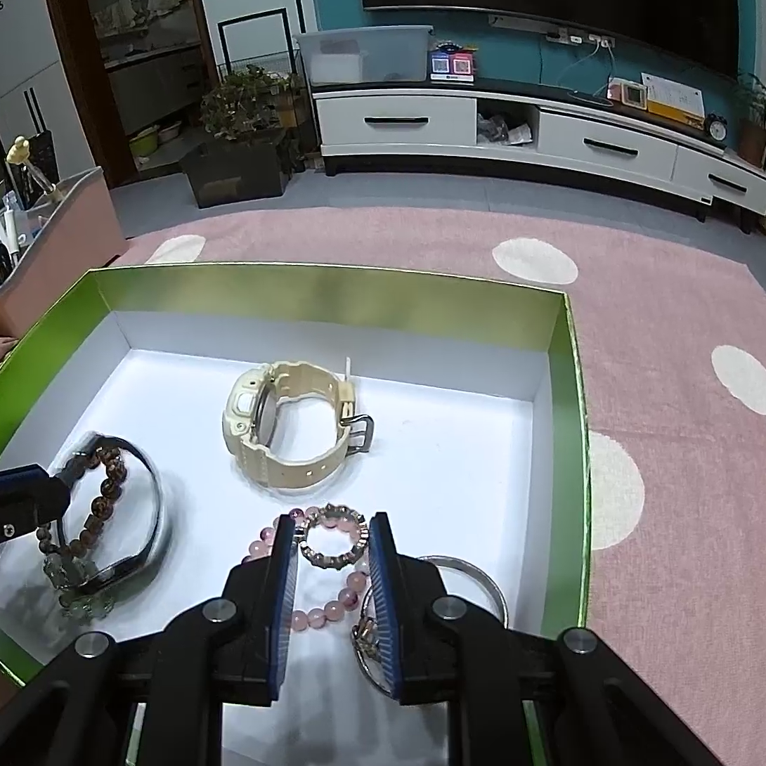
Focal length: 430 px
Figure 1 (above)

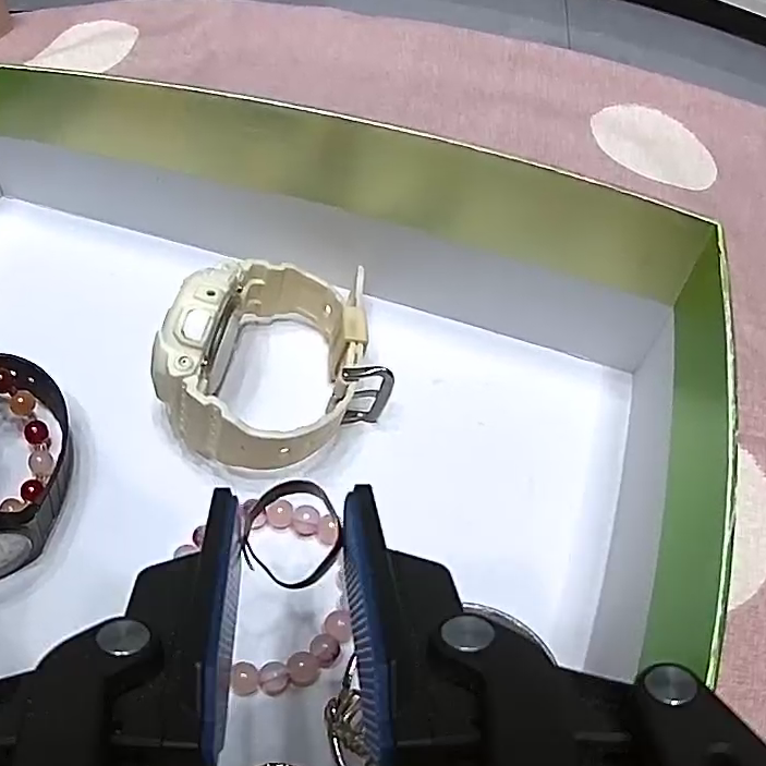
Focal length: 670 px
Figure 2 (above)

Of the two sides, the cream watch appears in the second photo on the left.
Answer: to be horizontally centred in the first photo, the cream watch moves right.
